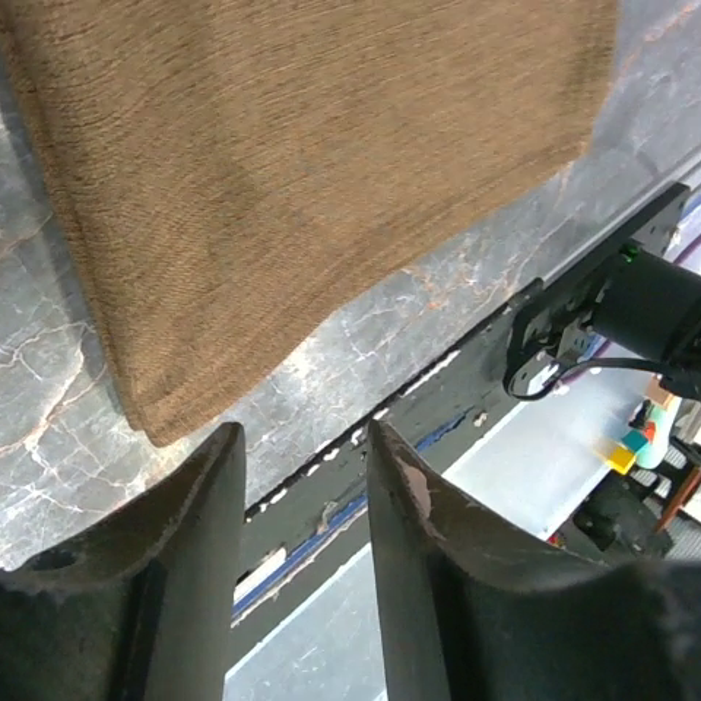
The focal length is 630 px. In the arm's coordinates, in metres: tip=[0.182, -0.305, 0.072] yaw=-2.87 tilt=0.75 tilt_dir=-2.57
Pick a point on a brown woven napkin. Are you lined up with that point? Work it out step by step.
Brown woven napkin: pixel (281, 139)
Spot straight below the gripper: (181, 331)
Offset right in the picture ~ 0.044 m
Offset up in the picture ~ 0.043 m
Picture right, in the arm's axes = (cos(yaw), sin(yaw)) = (cos(-2.87), sin(-2.87)) = (-0.963, -0.268)
Picture up, in the arm's axes = (-sin(yaw), cos(yaw)) = (0.268, -0.963)
Move = offset right * picture right + offset up * picture up = 0.044 * (-0.963, -0.268) + 0.043 * (0.268, -0.963) = (-0.031, -0.053) m
Goal = tip + move = (0.182, -0.305) + (-0.031, -0.053) = (0.151, -0.358) m
Length of the move = sqrt((-0.031)**2 + (-0.053)**2) = 0.061 m
Lined up (within 0.02 m)? 0.061 >= 0.02, so no
